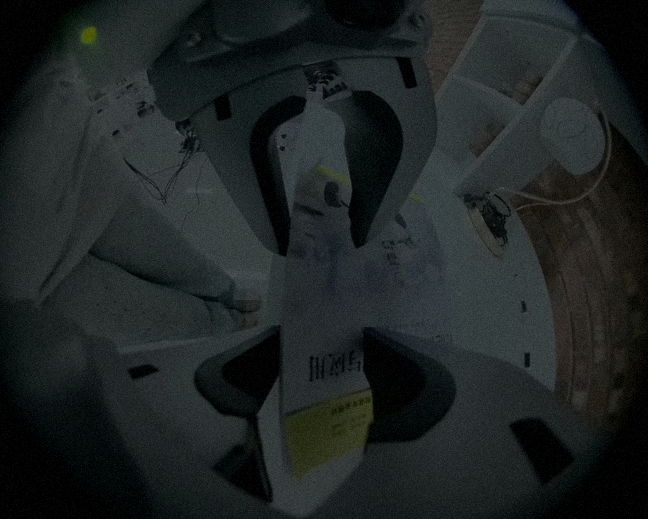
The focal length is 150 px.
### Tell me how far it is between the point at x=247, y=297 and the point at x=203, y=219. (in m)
0.799

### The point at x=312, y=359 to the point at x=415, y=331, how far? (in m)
0.092

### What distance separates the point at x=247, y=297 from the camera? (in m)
0.765

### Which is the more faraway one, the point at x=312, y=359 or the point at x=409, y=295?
point at x=409, y=295

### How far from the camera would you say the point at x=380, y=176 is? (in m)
0.083

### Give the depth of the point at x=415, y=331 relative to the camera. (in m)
0.109

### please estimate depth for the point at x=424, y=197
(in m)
0.242

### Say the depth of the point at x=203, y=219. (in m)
1.031

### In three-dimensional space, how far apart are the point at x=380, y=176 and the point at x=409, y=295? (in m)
0.101

